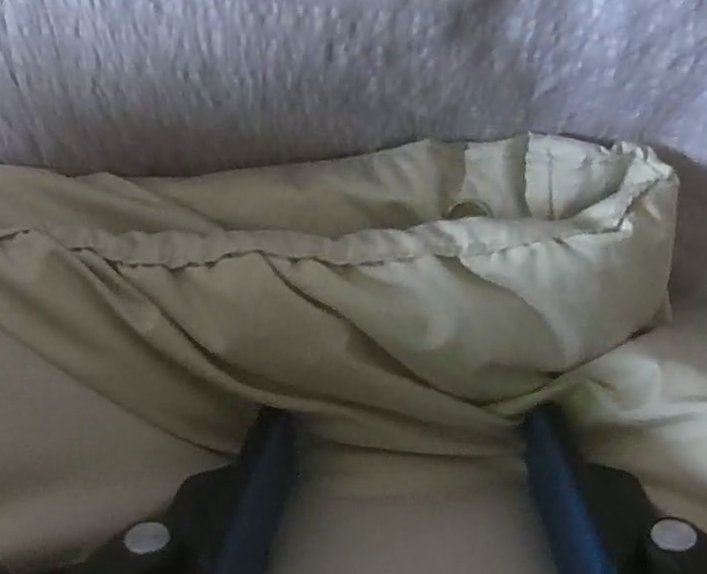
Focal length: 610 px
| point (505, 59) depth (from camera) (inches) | 4.0 |
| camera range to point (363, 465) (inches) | 4.4 |
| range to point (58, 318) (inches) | 4.0 |
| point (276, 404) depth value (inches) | 4.3 |
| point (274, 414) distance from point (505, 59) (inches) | 3.0 |
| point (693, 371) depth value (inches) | 4.0 |
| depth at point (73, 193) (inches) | 4.5 |
